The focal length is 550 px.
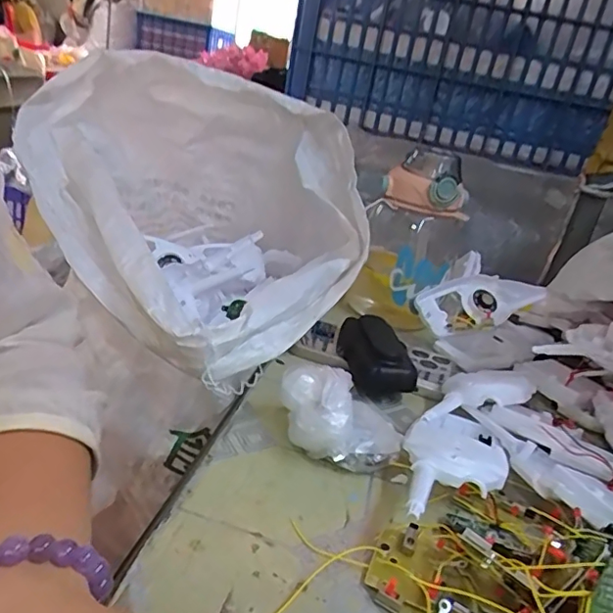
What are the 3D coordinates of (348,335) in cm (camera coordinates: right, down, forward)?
(3.7, 2.6, 49.5)

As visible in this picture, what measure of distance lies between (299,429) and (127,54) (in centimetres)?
36.3

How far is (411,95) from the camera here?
108.9 cm

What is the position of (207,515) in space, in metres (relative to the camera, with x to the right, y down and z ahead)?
(-0.053, 0.111, 0.284)

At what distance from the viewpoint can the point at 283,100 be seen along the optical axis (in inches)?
21.61

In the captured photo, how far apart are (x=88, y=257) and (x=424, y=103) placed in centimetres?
88.0

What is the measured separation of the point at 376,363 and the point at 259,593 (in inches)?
8.67

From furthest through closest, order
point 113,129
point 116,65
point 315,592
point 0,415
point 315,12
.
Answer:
point 315,12 > point 113,129 > point 116,65 > point 315,592 > point 0,415

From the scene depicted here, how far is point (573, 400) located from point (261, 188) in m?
0.391

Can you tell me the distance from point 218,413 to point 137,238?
14.0 cm

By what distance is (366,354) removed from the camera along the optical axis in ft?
1.477

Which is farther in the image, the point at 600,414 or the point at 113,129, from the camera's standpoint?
the point at 113,129

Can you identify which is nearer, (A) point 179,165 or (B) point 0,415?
(B) point 0,415

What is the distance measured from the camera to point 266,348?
1.207 feet

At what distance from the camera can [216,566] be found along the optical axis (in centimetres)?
25.5

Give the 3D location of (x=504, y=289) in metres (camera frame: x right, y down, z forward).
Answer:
(0.219, -0.018, 0.613)

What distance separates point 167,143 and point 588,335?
1.477 feet

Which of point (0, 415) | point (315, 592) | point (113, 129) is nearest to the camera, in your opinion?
point (0, 415)

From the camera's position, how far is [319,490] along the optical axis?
328mm

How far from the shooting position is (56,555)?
6.76 inches

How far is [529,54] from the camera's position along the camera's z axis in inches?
42.89

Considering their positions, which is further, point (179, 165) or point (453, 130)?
point (453, 130)

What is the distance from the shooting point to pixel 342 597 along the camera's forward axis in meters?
0.255
